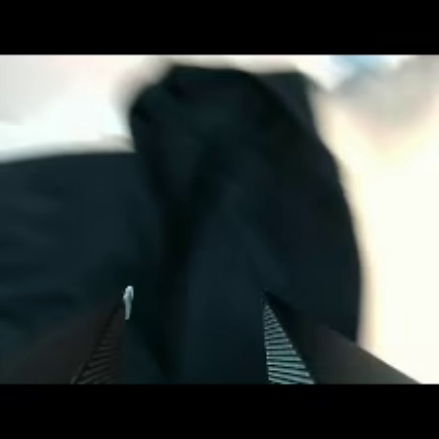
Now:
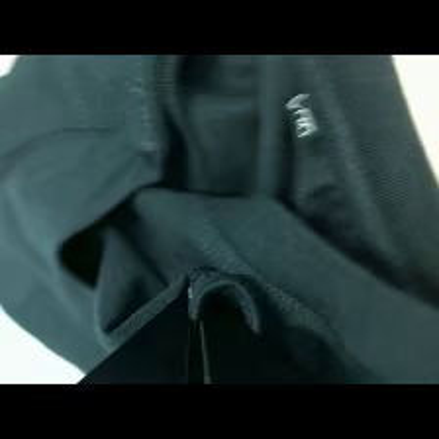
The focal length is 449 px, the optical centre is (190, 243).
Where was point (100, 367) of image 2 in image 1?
on the gripper
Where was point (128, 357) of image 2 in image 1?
on the gripper
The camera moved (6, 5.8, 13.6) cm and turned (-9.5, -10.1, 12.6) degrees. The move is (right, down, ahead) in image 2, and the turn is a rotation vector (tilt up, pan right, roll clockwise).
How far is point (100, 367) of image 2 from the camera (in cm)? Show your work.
Same point in image 1: it moves with the camera, so can't triangulate
Depth ≈ 12.9 cm
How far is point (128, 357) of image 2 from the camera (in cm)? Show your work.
Same point in image 1: it moves with the camera, so can't triangulate
Depth ≈ 13.4 cm
